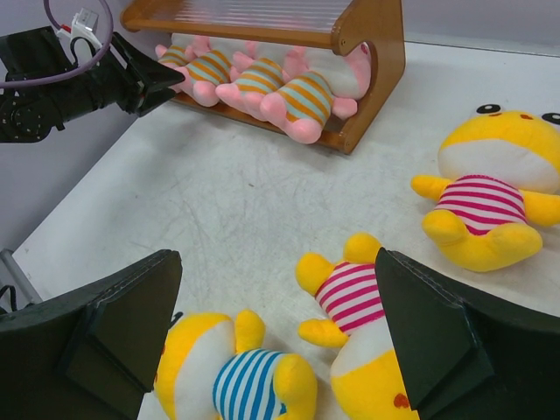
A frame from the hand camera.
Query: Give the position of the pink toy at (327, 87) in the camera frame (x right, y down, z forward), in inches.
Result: (2.7, -6.6, 18.6)
